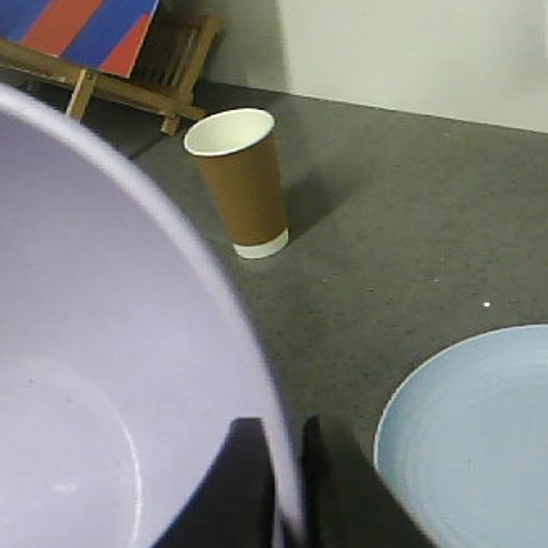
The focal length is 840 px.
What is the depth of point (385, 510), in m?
0.092
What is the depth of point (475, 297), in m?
0.693
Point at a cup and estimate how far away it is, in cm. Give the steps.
Location: (232, 144)
Edge pixels: (226, 112), (246, 257)
Span in the image = sqrt((246 - 226)^2 + (257 - 112)^2) = 146 px
Real span ≈ 14.0 cm
Distance = focal length * real span / span in the image = 840 * 14.0 / 146 = 80.5 cm
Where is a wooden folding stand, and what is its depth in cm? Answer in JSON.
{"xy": [177, 47], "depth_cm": 111.9}
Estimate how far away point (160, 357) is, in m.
0.150
